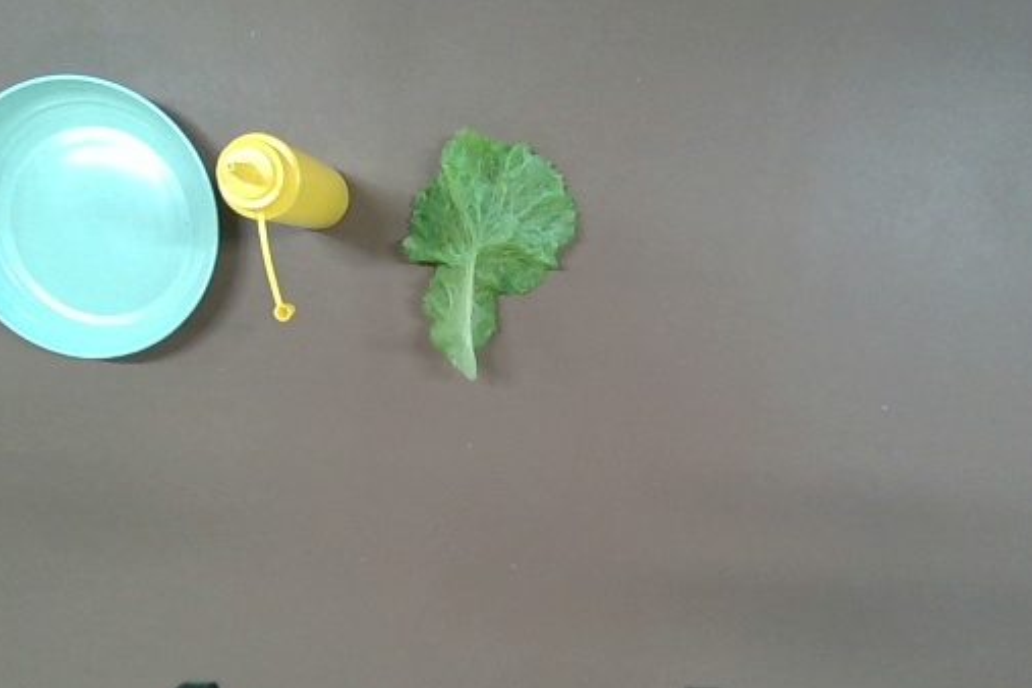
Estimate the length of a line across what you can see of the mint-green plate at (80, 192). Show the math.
Physical size ≈ 20.0 cm
Opposite edges: (81, 76), (81, 357)
Size in pixels = 357 - 76 = 281 px
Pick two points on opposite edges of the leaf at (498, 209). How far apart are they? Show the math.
Physical size ≈ 13.8 cm
Opposite edges: (424, 309), (539, 155)
Size in pixels = √((539 - 424)² + (309 - 155)²) = 192 px
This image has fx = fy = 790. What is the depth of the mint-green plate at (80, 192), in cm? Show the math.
Depth = focal length × physical size / size in pixels = 790 × 20.0 / 281 = 56.2 cm
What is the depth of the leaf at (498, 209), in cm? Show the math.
Depth = focal length × physical size / size in pixels = 790 × 13.8 / 192 = 56.8 cm
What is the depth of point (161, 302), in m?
0.591
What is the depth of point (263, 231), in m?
0.453
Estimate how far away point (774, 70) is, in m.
0.561
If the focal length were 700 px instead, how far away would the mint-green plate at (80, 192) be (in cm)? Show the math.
Depth = focal length × physical size / size in pixels = 700 × 20.0 / 281 = 49.8 cm
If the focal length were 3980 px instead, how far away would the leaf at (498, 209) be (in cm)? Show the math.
Depth = focal length × physical size / size in pixels = 3980 × 13.8 / 192 = 286.1 cm
